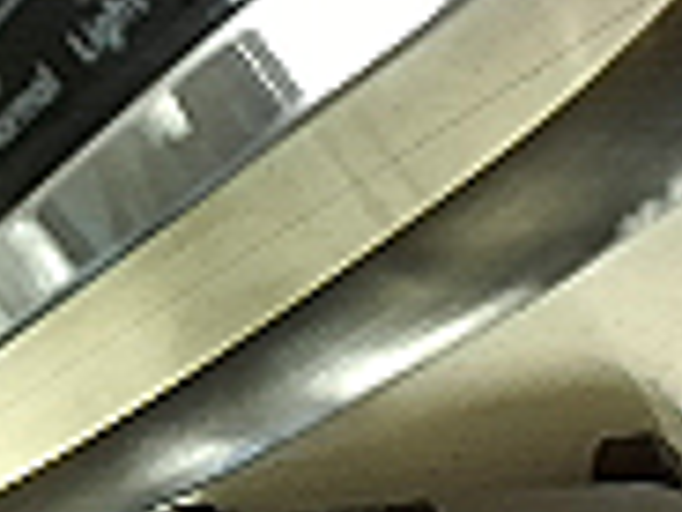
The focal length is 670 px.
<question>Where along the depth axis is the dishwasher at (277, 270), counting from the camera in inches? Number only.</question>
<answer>37.0</answer>
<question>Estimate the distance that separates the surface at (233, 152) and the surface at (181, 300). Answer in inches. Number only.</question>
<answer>35.3</answer>
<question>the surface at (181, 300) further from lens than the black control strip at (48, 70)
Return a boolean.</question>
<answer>true</answer>
